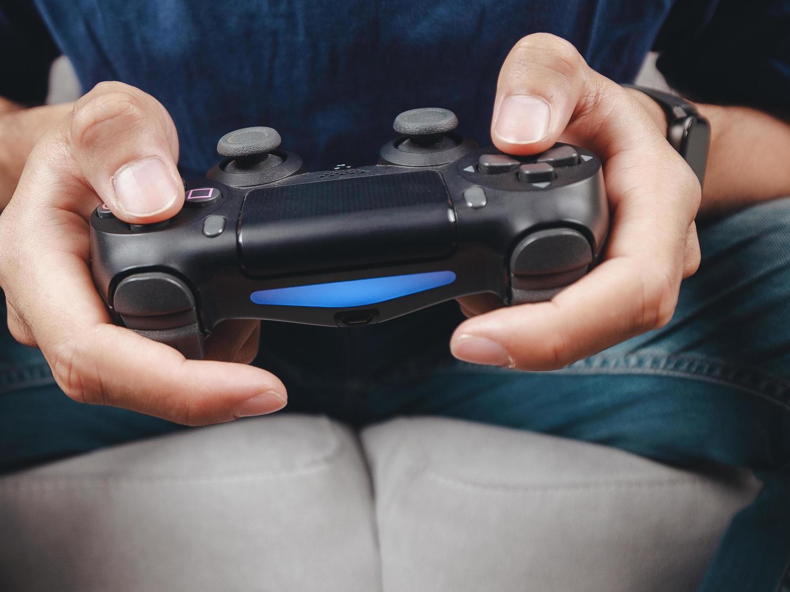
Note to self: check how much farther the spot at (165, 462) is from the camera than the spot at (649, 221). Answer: 18.6 centimeters
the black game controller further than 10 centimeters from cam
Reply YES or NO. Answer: YES
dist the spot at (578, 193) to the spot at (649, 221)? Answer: 3.0 centimeters
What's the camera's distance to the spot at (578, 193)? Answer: 26.4 centimeters
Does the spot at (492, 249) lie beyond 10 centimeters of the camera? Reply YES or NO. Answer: YES
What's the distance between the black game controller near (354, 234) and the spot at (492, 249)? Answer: 4.0 centimeters
